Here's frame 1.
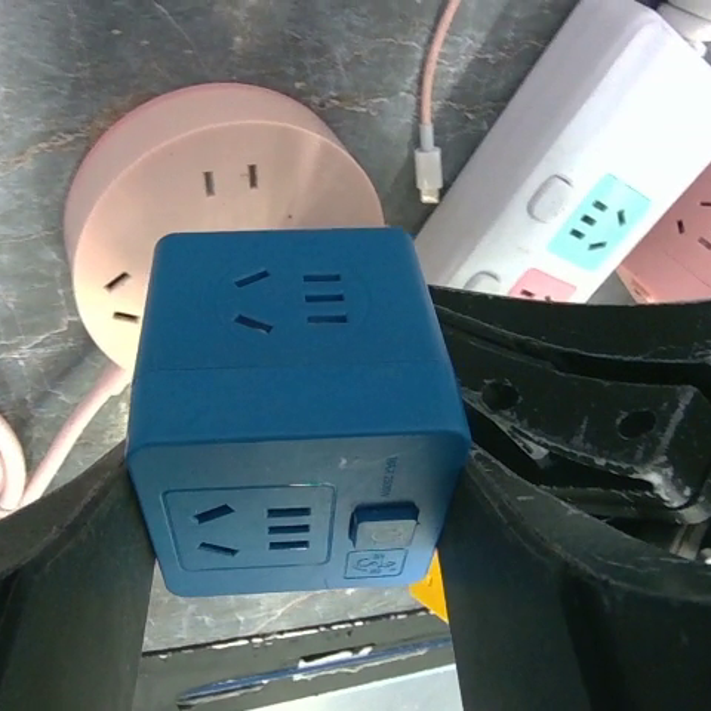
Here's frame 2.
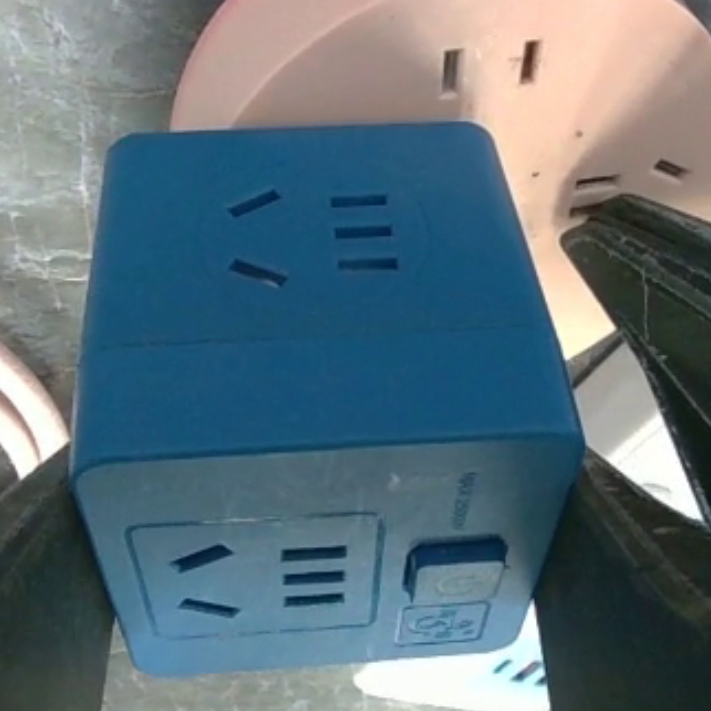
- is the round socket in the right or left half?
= right
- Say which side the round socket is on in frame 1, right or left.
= left
